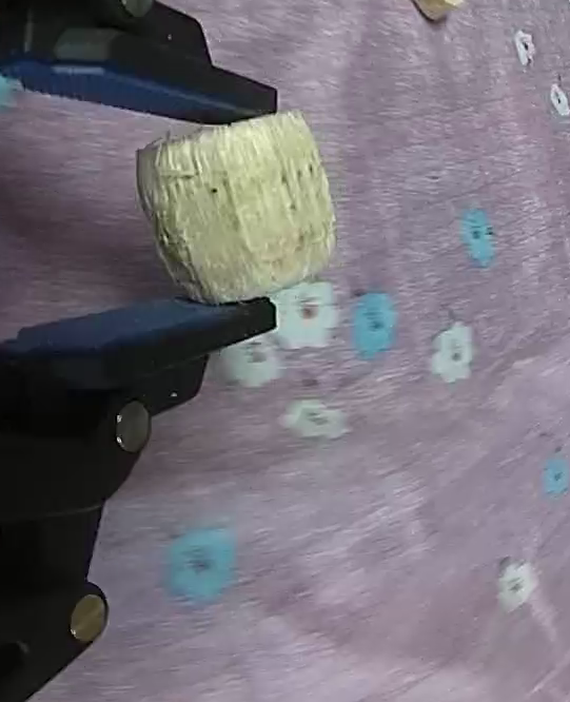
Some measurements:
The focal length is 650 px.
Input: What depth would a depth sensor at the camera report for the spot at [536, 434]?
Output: around 10.1in
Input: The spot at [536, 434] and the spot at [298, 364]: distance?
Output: around 4.8in
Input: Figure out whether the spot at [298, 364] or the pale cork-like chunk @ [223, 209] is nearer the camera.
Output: the pale cork-like chunk @ [223, 209]
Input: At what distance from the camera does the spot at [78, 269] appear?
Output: around 5.9in
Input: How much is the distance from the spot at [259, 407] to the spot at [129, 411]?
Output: around 3.9in
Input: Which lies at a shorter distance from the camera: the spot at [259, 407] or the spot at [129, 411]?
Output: the spot at [129, 411]
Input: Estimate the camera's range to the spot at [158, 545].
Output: around 6.2in
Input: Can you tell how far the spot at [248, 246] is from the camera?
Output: around 4.1in
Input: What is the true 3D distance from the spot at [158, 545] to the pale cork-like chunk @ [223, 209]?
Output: around 3.7in
